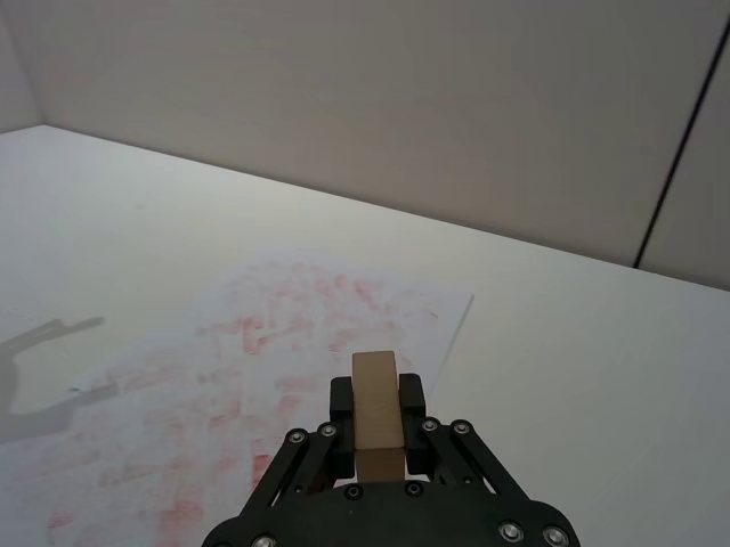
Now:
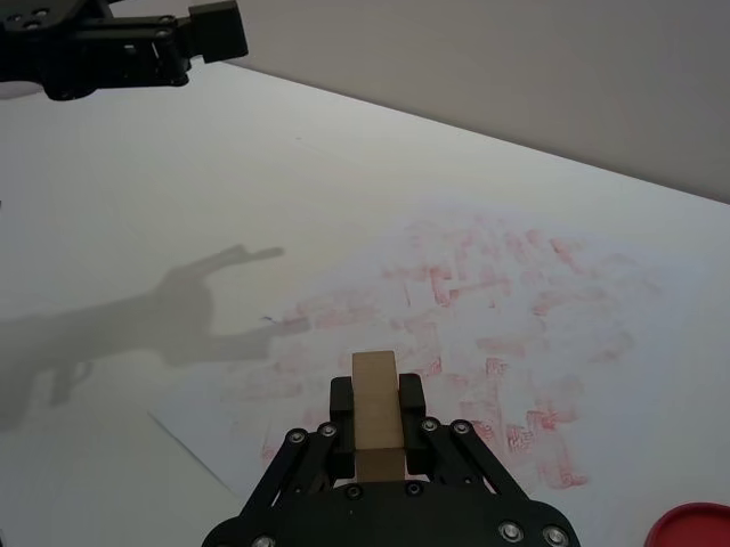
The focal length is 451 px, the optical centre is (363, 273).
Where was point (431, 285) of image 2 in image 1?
[242, 336]
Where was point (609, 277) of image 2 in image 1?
[399, 310]
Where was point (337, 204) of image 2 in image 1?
[164, 268]
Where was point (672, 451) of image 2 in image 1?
hidden
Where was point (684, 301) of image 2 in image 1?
[455, 323]
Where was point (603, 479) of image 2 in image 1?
hidden
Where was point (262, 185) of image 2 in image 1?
[91, 256]
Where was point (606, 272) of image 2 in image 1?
[397, 306]
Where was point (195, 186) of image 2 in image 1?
[17, 263]
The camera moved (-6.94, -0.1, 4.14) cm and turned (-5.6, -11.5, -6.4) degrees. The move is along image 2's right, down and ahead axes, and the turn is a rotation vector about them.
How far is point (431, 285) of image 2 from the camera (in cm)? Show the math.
Same point in image 1: (242, 336)
Lens distortion: small
Corrected for the turn = (242, 336) rotated by (5.6, 11.5, 6.4) degrees = (332, 282)
Shift in x = 332 - 431 = -99 px
Pixels from centre = 332 - 363 = -31 px
Depth = (focal length × move right - pixels from centre × move ahead) / shift = (451 × (-6.94) - (-31) × 4.14) / (-99) = (-3129.94 - (-128.34)) / (-99) = -3001.6 / (-99) = 30.3 cm
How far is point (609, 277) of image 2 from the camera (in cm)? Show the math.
Same point in image 1: (399, 310)
Lens distortion: small
Corrected for the turn = (399, 310) rotated by (5.6, 11.5, 6.4) degrees = (490, 275)
Shift in x = 490 - 609 = -119 px
Pixels from centre = 490 - 363 = 127 px
Depth = (focal length × move right - pixels from centre × move ahead) / shift = (451 × (-6.94) - 127 × 4.14) / (-119) = (-3129.94 - 525.78) / (-119) = -3655.72 / (-119) = 30.7 cm
